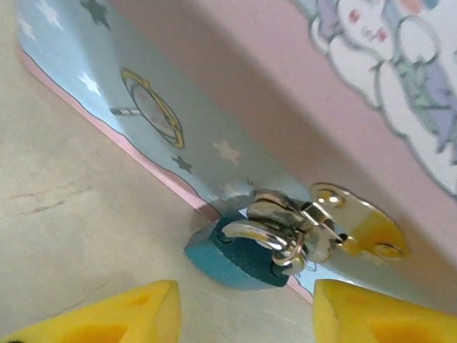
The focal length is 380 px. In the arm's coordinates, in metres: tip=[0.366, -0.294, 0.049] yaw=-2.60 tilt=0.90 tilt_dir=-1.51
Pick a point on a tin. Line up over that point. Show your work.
Tin: pixel (423, 68)
Where the gripper would land: (199, 296)
Offset right in the picture ≈ 0.008 m
Offset up in the picture ≈ 0.041 m
Picture right, in the arm's axes = (cos(yaw), sin(yaw)) = (cos(-2.60), sin(-2.60)) = (-0.857, -0.516)
Picture up, in the arm's axes = (-sin(yaw), cos(yaw)) = (0.516, -0.857)
Move = offset right · picture right + offset up · picture up = 0.008 · (-0.857, -0.516) + 0.041 · (0.516, -0.857) = (0.014, -0.039) m
Target = tip + move = (0.366, -0.294) + (0.014, -0.039) = (0.380, -0.333) m
Length of the move = √(0.014² + (-0.039)²) = 0.041 m
Lined up to begin with (within 0.02 m)? 0.041 ≥ 0.02, so no
